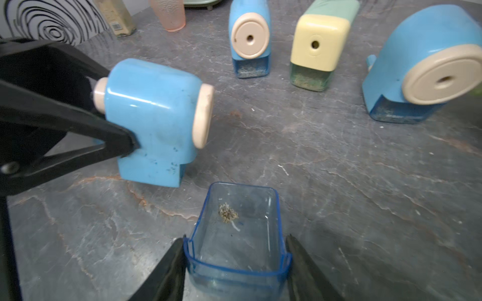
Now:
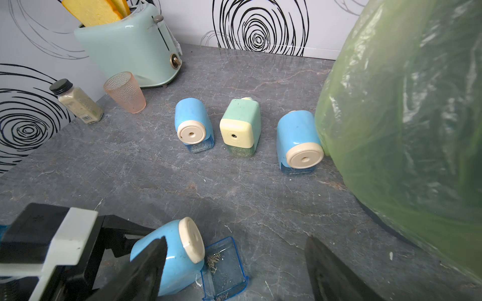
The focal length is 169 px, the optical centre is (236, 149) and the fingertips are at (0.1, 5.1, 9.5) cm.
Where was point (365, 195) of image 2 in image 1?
out of view
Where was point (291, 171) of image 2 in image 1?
[389, 113]
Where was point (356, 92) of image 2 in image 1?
out of view
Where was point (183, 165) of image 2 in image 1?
[226, 89]
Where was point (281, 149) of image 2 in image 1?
[395, 69]
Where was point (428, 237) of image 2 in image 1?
out of view
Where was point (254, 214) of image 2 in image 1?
[323, 159]
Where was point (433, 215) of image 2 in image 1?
out of view
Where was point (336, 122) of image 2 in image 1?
out of view
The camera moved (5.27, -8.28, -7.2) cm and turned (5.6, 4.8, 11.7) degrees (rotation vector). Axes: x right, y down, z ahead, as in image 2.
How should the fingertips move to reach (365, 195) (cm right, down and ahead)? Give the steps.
Same point in image 1: out of view, so can't triangulate
Depth by eye ≈ 14.4 cm
Right of the camera ≈ 11.1 cm
Down from the camera ≈ 3.6 cm
From the fingertips = (right, down, depth) - fingertips = (11.1, 3.6, 14.4) - (0.1, 5.1, 9.5) = (11.0, -1.5, 4.9) cm
If I closed now, would that point be between the fingertips? no
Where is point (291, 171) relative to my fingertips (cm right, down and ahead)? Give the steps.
Same point in image 1: (389, 113)
Lens distortion: small
Corrected for the turn = (389, 113) rotated by (-5.6, -4.8, -11.7) degrees = (354, 106)
Shift in y = 106 - 171 = -65 px
Pixels from centre = 106 - 149 = -43 px
Depth = (focal length × move down - pixels from centre × move ahead) / shift = (169 × (-8.28) - (-43) × (-7.2)) / (-65) = (-1399.32 - 309.6) / (-65) = -1708.92 / (-65) = 26.3 cm
Right of the camera ≈ 8.6 cm
Down from the camera ≈ 3.1 cm
From the fingertips = (right, down, depth) - fingertips = (8.6, 3.1, 26.3) - (0.1, 5.1, 9.5) = (8.5, -2.0, 16.8) cm
If I closed now, would that point be between the fingertips? no
